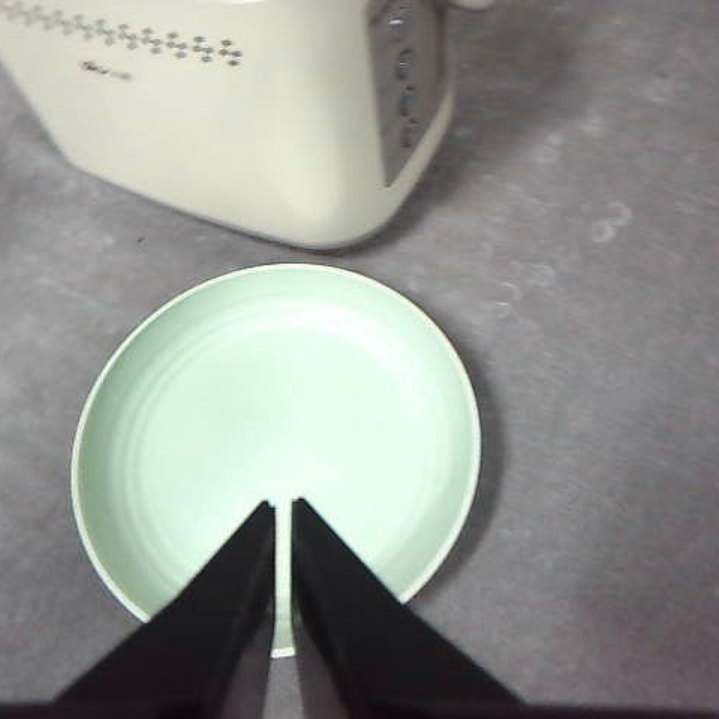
I need to line up with the toaster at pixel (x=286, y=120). How far sideways? In cm, please. Return JSON. Count right as positive. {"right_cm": 0.3}
How far is the plate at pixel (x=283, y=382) in front of your fingers, counting only the gripper's forward direction? In cm, please. Return JSON. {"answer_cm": 23.4}
